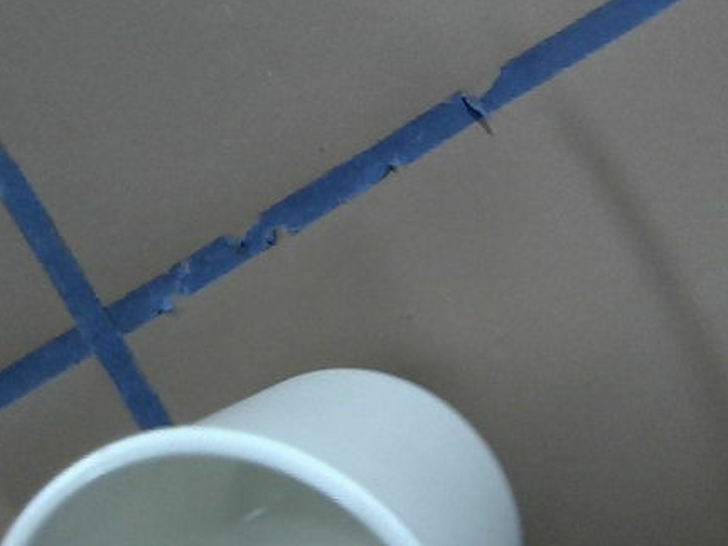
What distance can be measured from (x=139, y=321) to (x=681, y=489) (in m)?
0.160

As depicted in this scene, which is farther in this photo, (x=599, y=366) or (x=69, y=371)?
(x=69, y=371)

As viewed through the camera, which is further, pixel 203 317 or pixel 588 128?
pixel 203 317

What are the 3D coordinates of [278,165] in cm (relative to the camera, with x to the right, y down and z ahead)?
(-2.4, -3.0, 22.0)

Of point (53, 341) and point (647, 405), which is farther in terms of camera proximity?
point (53, 341)

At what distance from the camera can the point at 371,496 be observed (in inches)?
6.34

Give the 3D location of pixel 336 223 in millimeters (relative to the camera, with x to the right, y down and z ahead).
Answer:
(-8, -14, 220)

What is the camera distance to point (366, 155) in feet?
0.709

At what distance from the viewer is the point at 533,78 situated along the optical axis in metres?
0.207

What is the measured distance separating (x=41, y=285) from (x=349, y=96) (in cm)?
10.6

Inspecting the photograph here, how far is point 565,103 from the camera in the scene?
0.207 meters

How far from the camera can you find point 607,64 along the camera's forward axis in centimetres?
20.4

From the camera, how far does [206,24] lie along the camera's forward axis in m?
0.218

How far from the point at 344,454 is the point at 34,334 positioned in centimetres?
11.4

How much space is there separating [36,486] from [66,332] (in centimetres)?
4.7

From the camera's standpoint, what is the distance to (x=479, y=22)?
0.208m

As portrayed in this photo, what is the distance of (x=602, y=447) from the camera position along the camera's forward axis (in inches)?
8.53

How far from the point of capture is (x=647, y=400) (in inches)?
8.40

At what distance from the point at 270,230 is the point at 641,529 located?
133mm

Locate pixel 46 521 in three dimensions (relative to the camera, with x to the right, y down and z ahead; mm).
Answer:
(-70, 55, 181)

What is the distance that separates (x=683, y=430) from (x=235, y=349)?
127 mm
